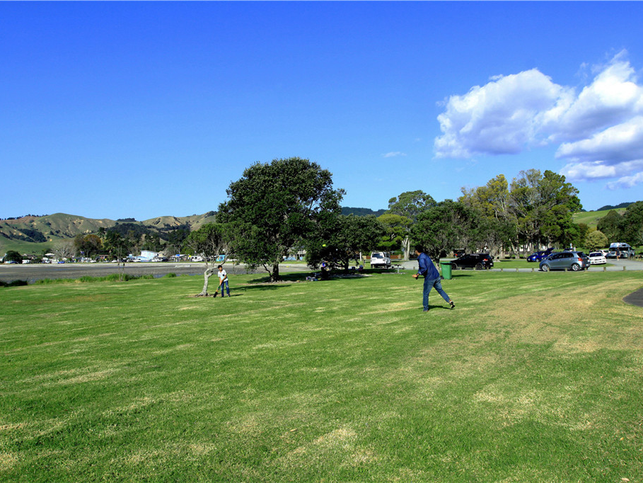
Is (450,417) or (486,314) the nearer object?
(450,417)

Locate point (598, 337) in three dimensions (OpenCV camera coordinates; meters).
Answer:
(5.89, 2.04, 8.79)

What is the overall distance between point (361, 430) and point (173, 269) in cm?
7236

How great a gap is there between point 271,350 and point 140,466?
15.9 feet

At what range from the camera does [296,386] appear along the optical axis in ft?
20.8

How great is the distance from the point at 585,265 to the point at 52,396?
42326mm

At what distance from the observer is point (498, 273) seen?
36.5 meters

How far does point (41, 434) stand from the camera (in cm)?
488

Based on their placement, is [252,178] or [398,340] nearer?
[398,340]

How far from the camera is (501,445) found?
4.27m

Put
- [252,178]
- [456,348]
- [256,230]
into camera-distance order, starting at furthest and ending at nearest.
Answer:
[252,178] → [256,230] → [456,348]

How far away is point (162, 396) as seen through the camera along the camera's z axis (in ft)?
20.0

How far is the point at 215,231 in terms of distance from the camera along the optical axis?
30.7 meters

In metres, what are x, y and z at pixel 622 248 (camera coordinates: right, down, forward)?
(52.18, 1.31, 71.84)

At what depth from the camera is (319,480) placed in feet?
12.2

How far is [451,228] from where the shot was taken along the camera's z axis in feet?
99.2

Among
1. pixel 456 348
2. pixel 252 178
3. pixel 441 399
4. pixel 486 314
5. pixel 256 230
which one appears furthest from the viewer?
pixel 252 178

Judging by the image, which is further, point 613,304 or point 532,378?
point 613,304

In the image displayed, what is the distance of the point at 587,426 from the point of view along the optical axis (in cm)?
461

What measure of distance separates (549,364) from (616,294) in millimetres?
12690

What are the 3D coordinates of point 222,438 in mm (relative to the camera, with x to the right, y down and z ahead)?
(-1104, 2197, 4613)

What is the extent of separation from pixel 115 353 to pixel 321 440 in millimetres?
6629

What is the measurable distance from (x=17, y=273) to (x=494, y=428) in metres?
83.1
